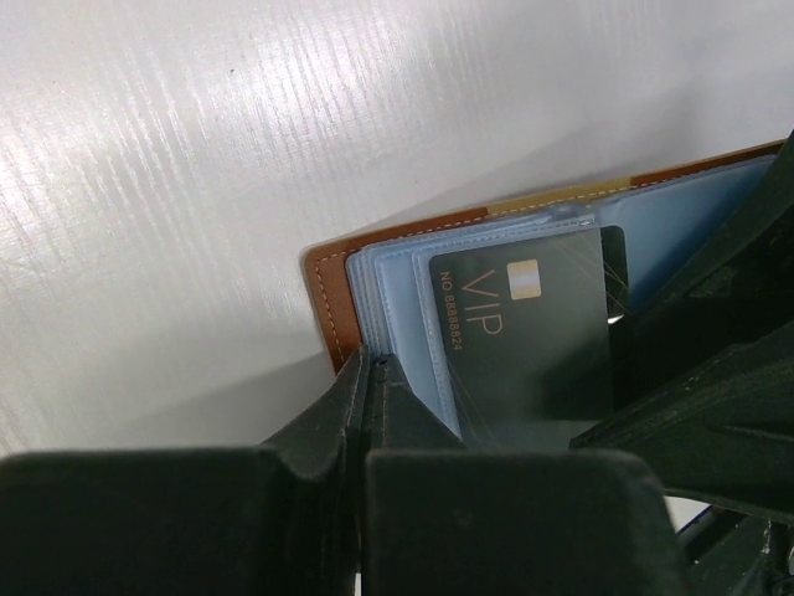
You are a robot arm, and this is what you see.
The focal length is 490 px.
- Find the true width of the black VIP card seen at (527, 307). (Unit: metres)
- About 0.048 m across.
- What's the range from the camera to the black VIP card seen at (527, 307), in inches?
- Roughly 5.5 in.
